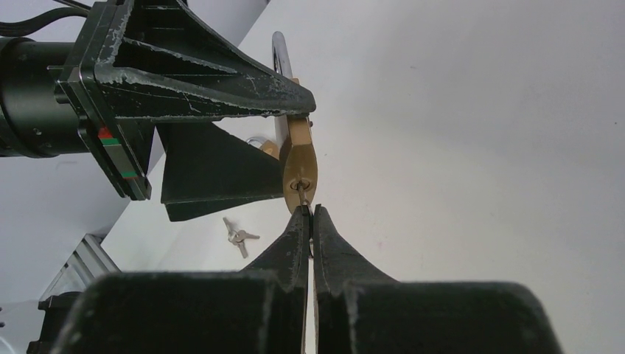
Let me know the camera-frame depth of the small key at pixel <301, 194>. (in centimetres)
15.6 centimetres or so.
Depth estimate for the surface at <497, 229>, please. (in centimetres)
About 33.7 centimetres.
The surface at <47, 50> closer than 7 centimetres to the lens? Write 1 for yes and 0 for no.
0
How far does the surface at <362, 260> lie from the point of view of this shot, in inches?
The depth is 3.4 inches.
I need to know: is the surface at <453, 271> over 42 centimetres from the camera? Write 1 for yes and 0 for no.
0
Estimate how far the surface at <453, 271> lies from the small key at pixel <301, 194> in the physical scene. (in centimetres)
Somewhere around 25.7 centimetres.
